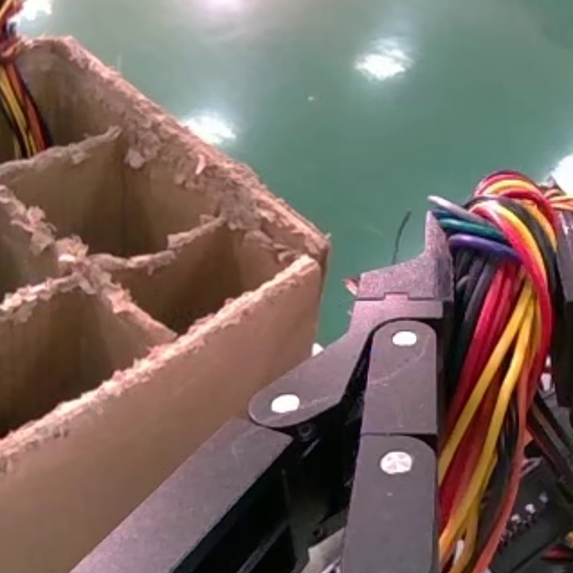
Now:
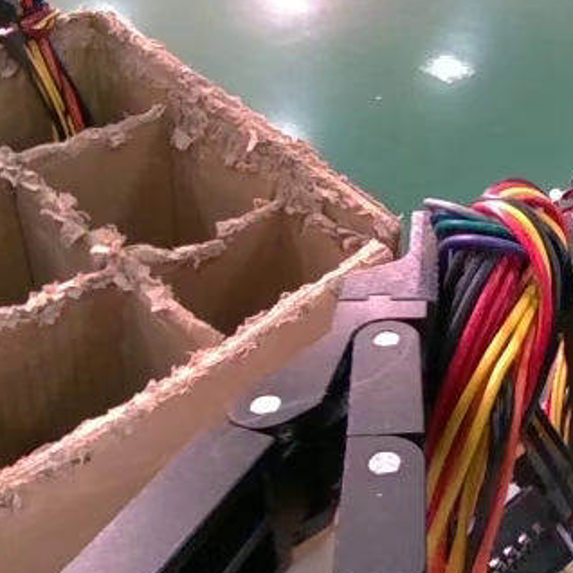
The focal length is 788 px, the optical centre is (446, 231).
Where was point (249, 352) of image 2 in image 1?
[199, 349]
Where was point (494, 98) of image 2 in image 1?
[426, 100]
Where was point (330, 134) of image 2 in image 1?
[261, 133]
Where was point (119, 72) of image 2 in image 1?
[78, 95]
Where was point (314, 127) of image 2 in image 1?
[246, 125]
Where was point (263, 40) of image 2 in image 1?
[197, 36]
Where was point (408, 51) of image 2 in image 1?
[342, 50]
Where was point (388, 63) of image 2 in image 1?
[321, 62]
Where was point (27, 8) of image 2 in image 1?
out of view
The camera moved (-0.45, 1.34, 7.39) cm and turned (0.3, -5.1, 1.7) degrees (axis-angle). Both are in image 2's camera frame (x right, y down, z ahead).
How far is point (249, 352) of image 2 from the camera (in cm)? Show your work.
Match in image 1: (199, 349)
Lens distortion: small
Corrected for the turn = (199, 349) rotated by (-0.3, 5.1, -1.7) degrees = (278, 357)
Parallax in x = 278 - 249 = 29 px
Pixels from centre = 278 - 446 = -168 px
Depth = (focal length * move right - pixels from centre * move ahead) / parallax = (788 * (-0.45) - (-168) * 7.39) / 29 = (-354.6 - (-1241.52)) / 29 = 886.92 / 29 = 30.6 cm
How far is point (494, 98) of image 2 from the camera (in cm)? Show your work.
Match in image 1: (426, 100)
Lens distortion: small
Corrected for the turn = (426, 100) rotated by (-0.3, 5.1, -1.7) degrees = (492, 104)
Parallax in y = 104 - 98 = 6 px, too small to triangulate
Estimated depth ≈ 252.2 cm
